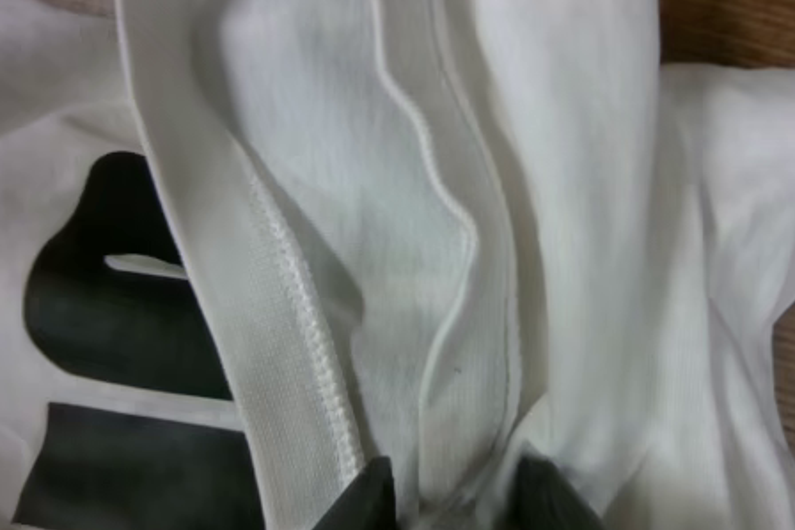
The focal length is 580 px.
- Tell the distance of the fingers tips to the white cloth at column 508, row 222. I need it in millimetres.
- Looks like 45mm.
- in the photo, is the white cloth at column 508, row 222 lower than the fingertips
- No.
